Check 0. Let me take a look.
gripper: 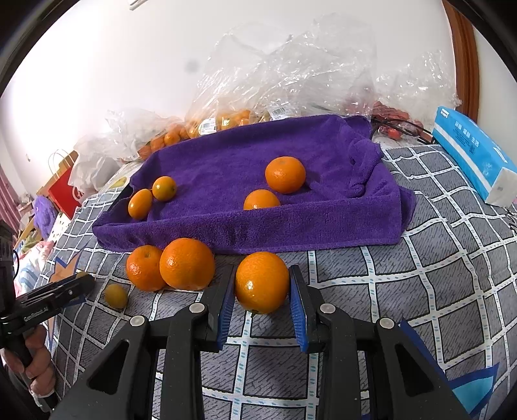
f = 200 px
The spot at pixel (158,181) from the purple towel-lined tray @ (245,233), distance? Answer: 0.16 metres
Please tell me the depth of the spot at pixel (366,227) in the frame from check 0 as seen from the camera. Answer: 0.13 metres
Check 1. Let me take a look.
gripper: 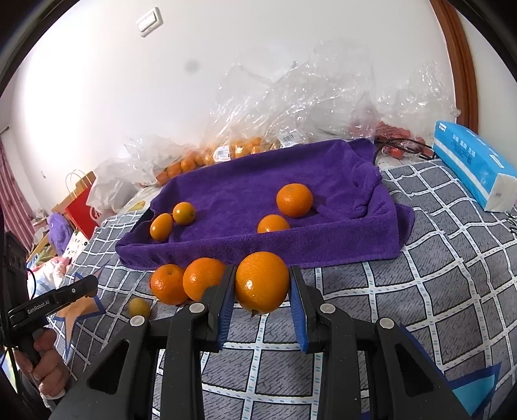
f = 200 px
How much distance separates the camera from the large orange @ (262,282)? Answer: 0.10 metres
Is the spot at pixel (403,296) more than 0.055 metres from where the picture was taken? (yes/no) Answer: yes
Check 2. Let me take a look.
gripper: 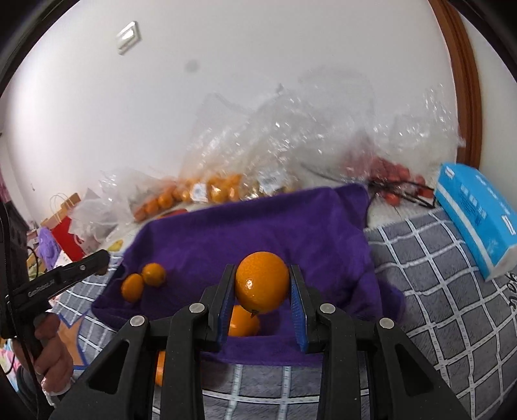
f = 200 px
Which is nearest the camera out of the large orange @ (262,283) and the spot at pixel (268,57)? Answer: the large orange @ (262,283)
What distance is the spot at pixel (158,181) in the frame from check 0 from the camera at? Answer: 0.23 metres
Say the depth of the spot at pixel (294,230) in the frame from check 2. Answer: 0.26 metres
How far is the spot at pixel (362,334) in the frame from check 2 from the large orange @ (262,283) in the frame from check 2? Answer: 0.05 metres
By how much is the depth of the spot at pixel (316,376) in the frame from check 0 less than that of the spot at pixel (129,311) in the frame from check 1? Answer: 0.08 metres
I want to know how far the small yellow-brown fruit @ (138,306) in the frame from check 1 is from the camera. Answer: 0.16 metres
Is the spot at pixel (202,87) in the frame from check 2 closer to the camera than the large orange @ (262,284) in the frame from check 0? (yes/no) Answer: no
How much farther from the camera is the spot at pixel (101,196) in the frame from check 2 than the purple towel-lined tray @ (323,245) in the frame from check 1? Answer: 0.18 metres
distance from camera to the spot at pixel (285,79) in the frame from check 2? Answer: 0.33 metres
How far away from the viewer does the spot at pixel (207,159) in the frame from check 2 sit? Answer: 0.39 metres
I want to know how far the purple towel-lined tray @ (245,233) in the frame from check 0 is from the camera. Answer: 0.15 metres
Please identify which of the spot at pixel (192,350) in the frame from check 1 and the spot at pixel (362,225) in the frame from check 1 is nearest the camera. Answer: the spot at pixel (192,350) in the frame from check 1
